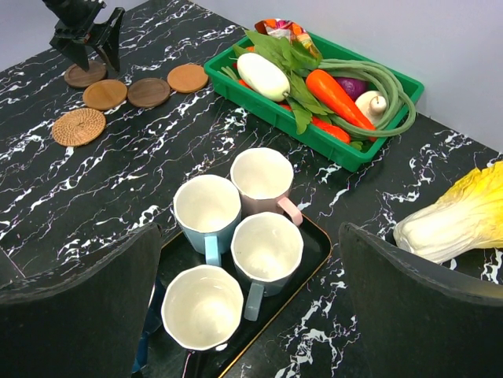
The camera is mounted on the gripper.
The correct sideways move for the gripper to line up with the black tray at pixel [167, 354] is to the left.
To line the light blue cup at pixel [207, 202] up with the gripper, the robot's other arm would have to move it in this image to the right.
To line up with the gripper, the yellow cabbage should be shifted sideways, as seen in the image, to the left.
